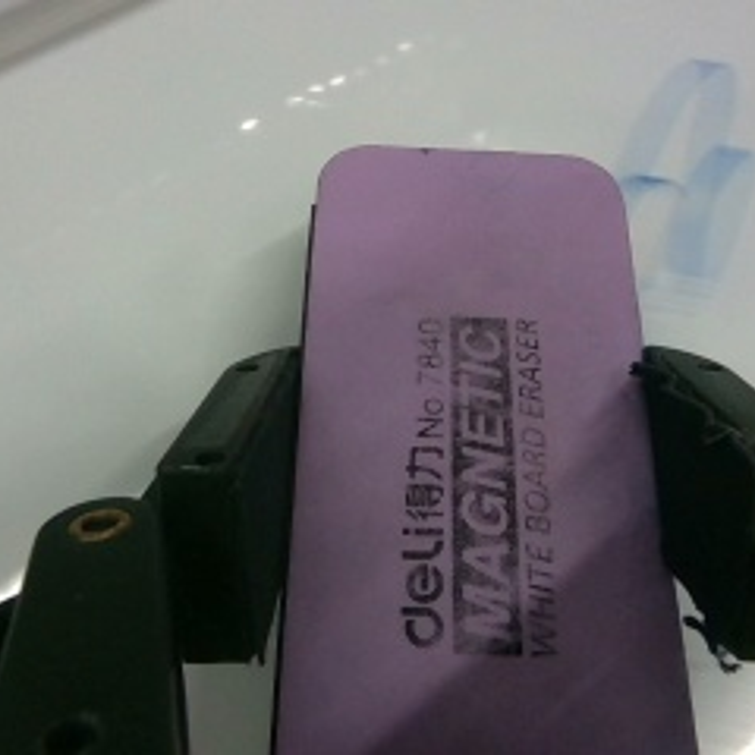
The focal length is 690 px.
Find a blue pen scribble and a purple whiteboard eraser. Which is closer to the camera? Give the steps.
Blue pen scribble: pixel (699, 190), depth: about 14.8 cm
Purple whiteboard eraser: pixel (482, 637), depth: about 7.8 cm
Depths: 7.8 < 14.8
Closer to the camera: purple whiteboard eraser
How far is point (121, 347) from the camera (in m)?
0.132
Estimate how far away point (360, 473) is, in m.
0.084
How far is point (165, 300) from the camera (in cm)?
13.6
